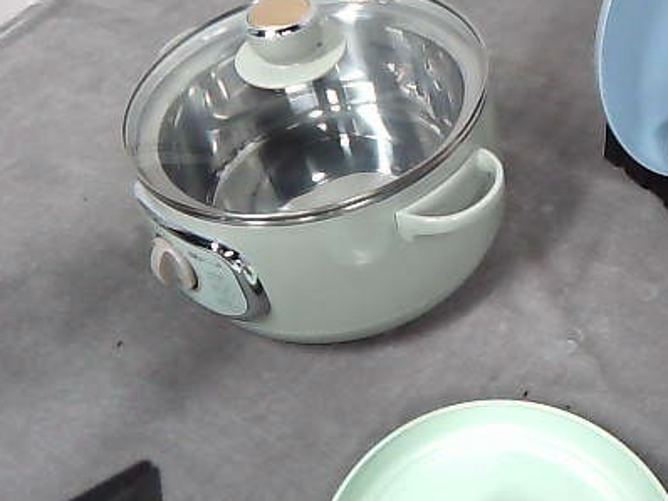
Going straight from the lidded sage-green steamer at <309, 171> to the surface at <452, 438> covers 24.3 centimetres.
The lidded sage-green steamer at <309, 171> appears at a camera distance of 59.3 centimetres.
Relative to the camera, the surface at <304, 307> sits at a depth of 47.4 centimetres.
